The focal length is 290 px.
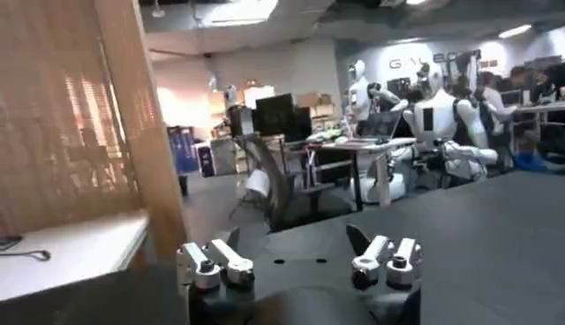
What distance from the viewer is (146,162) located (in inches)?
45.92

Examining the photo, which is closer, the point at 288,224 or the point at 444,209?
the point at 444,209

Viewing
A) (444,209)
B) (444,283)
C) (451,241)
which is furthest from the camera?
(444,209)

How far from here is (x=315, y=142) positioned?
2.50m

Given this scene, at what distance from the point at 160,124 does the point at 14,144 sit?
0.68m

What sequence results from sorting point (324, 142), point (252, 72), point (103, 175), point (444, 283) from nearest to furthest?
point (444, 283), point (103, 175), point (324, 142), point (252, 72)

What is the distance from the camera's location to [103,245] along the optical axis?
844 millimetres

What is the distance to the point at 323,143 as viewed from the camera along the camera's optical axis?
2.40m

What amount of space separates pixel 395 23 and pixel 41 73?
20.800ft

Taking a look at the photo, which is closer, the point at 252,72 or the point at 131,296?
the point at 131,296

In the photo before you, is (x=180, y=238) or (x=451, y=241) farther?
(x=180, y=238)

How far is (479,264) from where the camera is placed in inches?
17.48

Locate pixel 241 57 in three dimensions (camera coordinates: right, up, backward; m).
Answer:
(-0.818, 2.200, -6.103)

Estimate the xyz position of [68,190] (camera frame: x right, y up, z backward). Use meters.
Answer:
(-0.900, -0.117, -1.227)

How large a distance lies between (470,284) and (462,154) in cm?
167.7

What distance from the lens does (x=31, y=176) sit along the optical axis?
120.1cm

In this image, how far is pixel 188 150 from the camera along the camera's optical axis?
6275 mm

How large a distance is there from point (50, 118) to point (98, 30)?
1.383 feet

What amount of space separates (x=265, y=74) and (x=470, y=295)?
615.4cm

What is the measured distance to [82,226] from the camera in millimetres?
1098

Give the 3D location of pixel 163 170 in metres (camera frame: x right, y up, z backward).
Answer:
(-0.437, -0.030, -1.089)

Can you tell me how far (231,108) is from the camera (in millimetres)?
3624

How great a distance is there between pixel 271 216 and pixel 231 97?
287.4 cm
